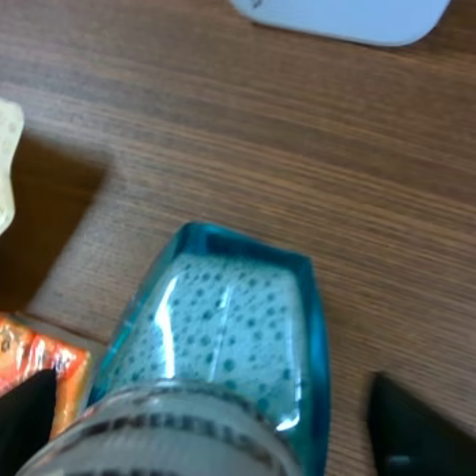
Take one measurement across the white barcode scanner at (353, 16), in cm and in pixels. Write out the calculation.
Real size ≈ 8.0 cm
Edge pixels: (248, 16), (439, 16)
Size in the image = 439 - 248 = 191 px
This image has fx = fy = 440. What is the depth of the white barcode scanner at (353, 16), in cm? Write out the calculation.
Depth = focal length · real size / size in the image = 440 · 8.0 / 191 = 18.4 cm
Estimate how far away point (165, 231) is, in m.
0.203
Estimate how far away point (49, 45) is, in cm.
22.2
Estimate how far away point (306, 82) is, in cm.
20.2
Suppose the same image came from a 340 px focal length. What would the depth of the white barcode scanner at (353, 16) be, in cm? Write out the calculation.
Depth = focal length · real size / size in the image = 340 · 8.0 / 191 = 14.2 cm
